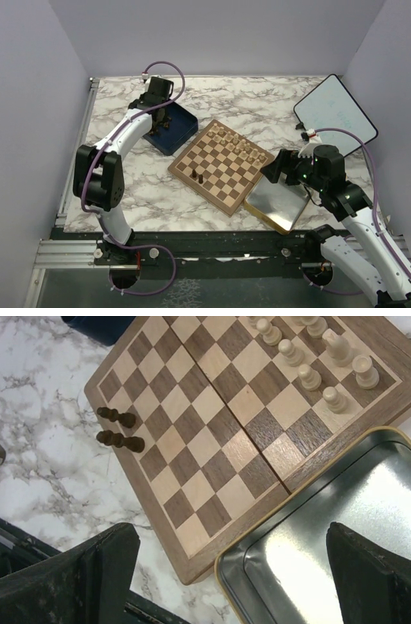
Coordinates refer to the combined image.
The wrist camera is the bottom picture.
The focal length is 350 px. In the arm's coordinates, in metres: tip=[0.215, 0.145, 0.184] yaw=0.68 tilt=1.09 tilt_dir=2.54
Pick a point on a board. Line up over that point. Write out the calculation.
Board: pixel (221, 451)
Spot straight below the gripper: (333, 532)
Gap right in the image: about -0.096 m
Gap up in the image: about 0.077 m
Image right, in the arm's axes = (cos(yaw), sin(yaw)) = (cos(0.68), sin(0.68)) = (0.778, 0.629)
Image up, in the arm's axes = (-sin(yaw), cos(yaw)) = (-0.629, 0.778)
Move = gap right * image right + gap up * image up = -0.096 * (0.778, 0.629) + 0.077 * (-0.629, 0.778) = (-0.123, 0.000) m
Goal = tip + move = (0.215, 0.145) + (-0.123, 0.000) = (0.092, 0.145) m
Distance to move = sqrt((-0.123)^2 + 0.000^2) = 0.123 m
Lined up before the move (within 0.02 m)? 0.123 >= 0.02, so no
